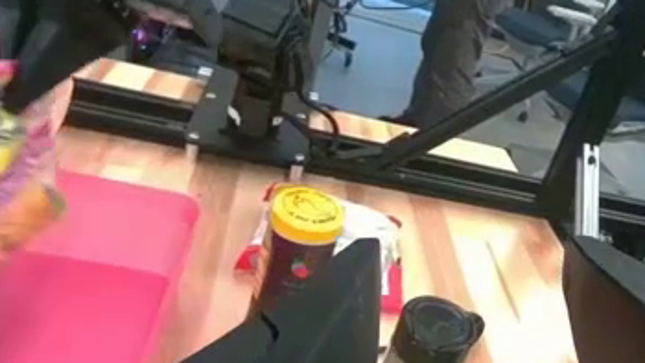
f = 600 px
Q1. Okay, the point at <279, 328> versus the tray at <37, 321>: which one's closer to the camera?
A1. point at <279, 328>

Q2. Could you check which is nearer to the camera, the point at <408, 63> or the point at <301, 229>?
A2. point at <301, 229>

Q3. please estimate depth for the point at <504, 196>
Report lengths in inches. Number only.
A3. 26.9

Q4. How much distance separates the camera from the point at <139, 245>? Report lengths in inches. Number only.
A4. 18.4

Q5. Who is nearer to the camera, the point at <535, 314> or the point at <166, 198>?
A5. point at <166, 198>

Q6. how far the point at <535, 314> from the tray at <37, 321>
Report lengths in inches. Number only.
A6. 15.4

